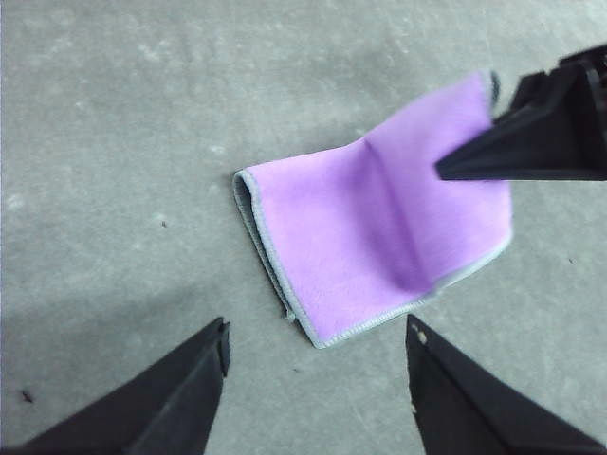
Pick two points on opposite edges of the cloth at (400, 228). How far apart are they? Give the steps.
True size: about 12.8 cm
Endpoints: (362, 137), (428, 295)
Size in pixels = sqrt((428 - 362)^2 + (295 - 137)^2) = 171 px
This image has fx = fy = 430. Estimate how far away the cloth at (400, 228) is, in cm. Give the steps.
Depth = focal length * true size / size in pixels = 430 * 12.8 / 171 = 32.2 cm
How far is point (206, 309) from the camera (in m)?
0.261
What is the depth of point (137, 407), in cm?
8.0
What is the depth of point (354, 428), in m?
0.263
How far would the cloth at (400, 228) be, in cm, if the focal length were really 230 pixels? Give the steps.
Depth = focal length * true size / size in pixels = 230 * 12.8 / 171 = 17.2 cm
